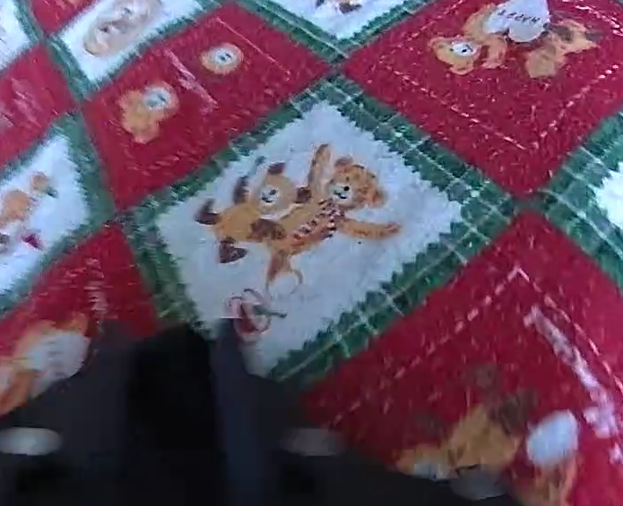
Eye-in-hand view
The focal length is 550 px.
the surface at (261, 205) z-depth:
17.0 cm
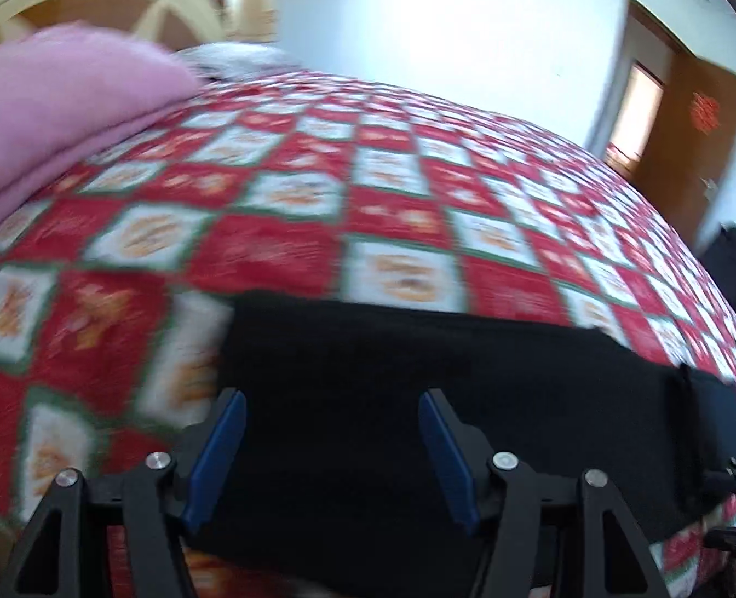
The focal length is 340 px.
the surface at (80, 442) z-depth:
11.0 cm
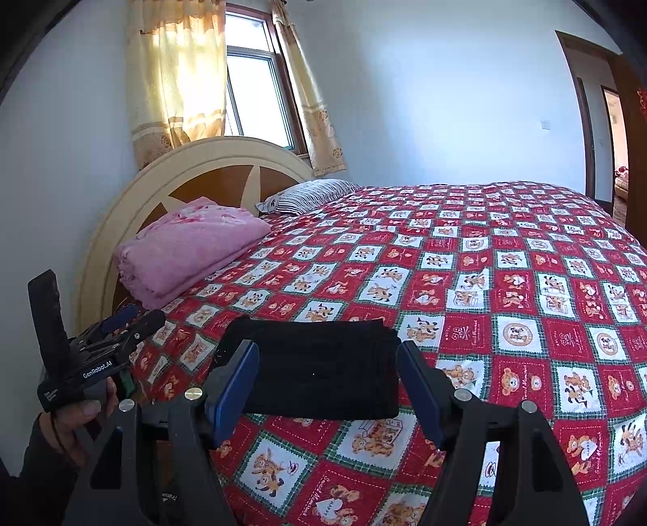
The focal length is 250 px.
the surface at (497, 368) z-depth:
25.9 cm
